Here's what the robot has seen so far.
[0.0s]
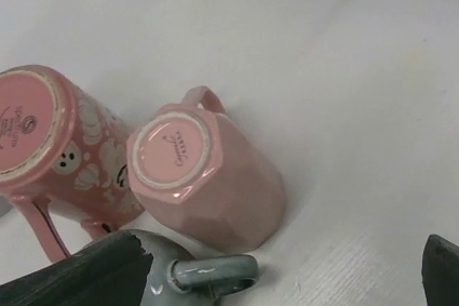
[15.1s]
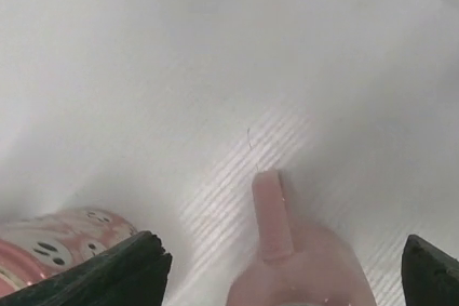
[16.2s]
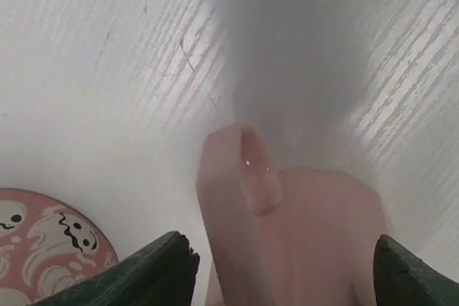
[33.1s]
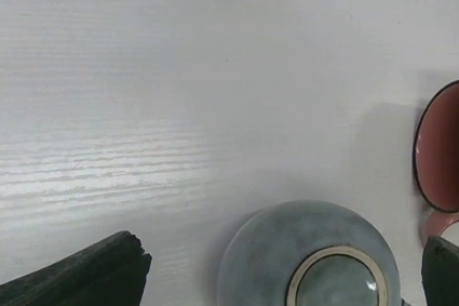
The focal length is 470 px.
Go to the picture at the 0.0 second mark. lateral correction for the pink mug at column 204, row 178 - Left
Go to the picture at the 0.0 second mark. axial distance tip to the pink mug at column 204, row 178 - 8.3 cm
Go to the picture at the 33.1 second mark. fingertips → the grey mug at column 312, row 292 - 7.8 cm
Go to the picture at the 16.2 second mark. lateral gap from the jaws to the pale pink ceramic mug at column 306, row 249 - Right 0.8 cm
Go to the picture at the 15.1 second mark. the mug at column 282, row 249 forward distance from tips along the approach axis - 3.6 cm
